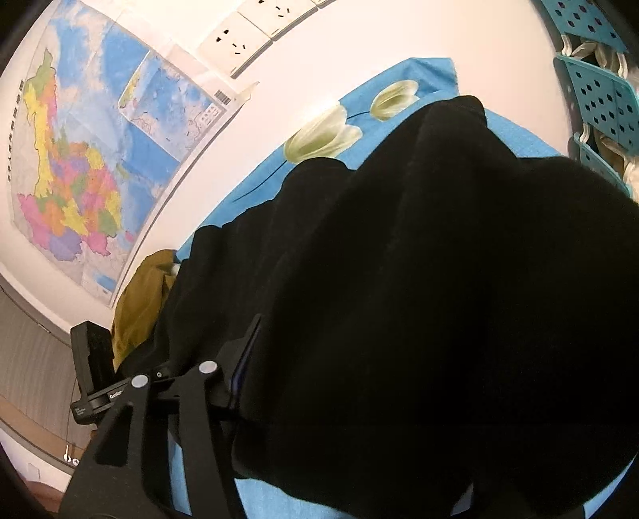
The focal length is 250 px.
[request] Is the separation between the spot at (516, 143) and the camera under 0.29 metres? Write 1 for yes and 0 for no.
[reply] 1
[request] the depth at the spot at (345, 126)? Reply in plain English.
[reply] Roughly 0.337 metres from the viewpoint.
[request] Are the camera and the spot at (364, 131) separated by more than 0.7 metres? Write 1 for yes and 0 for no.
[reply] 0
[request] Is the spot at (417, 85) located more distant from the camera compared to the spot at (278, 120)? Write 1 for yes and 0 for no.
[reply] 0
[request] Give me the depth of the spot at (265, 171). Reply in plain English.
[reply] Approximately 0.390 metres.
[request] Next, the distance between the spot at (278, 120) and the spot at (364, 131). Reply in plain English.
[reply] approx 0.135 metres
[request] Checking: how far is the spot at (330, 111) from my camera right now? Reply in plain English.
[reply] It's roughly 0.326 metres from the lens.
